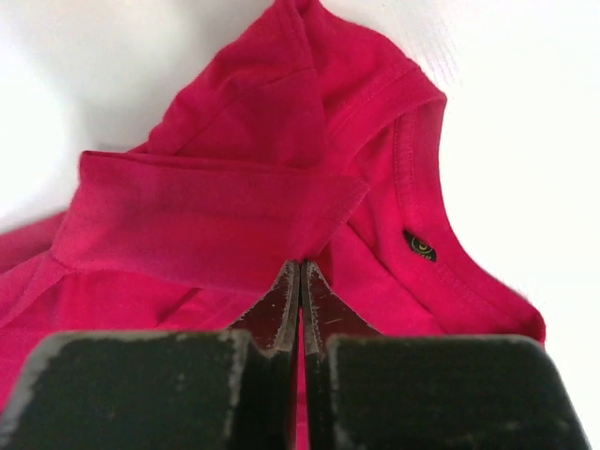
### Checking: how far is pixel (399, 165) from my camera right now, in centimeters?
Approx. 19.8 centimeters

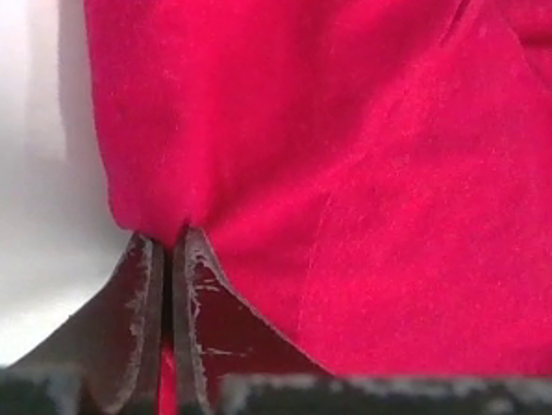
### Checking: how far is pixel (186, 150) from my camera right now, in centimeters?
Approx. 14.0 centimeters

